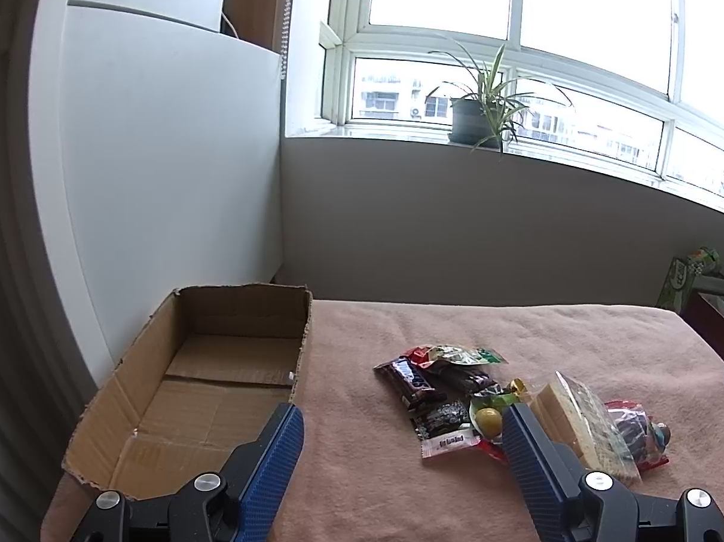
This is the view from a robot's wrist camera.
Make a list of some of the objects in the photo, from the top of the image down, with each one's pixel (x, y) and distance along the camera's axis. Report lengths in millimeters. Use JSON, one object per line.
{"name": "potted green plant", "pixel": [488, 108], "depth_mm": 689}
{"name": "green box", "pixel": [677, 288], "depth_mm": 859}
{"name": "brown cardboard box", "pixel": [203, 376], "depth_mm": 330}
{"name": "dark snack packet", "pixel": [469, 380], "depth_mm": 337}
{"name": "dark snack packet", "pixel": [413, 388], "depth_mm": 329}
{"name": "green snack packet", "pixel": [491, 397], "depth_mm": 323}
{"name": "bread in plastic bag", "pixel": [569, 412], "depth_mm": 261}
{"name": "dark snack packet", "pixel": [445, 418], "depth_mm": 313}

